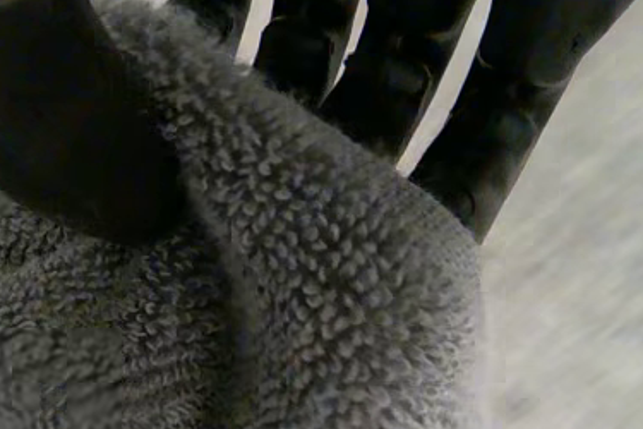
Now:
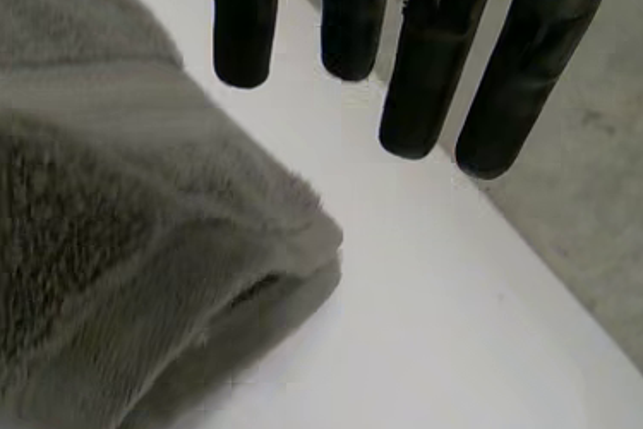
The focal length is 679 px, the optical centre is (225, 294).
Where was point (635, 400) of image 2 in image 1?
out of view
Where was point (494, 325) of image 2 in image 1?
out of view
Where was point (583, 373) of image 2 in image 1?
out of view
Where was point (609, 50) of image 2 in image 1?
out of view
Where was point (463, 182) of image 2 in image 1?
out of view
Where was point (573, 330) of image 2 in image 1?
out of view
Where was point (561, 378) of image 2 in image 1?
out of view
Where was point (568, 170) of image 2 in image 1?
out of view
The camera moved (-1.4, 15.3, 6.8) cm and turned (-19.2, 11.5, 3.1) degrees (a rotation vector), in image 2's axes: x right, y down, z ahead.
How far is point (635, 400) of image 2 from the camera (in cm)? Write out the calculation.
Same point in image 1: out of view, so can't triangulate
Estimated depth ≈ 54.2 cm
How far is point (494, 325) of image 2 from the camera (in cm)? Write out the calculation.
Same point in image 1: out of view, so can't triangulate
Estimated depth ≈ 42.4 cm
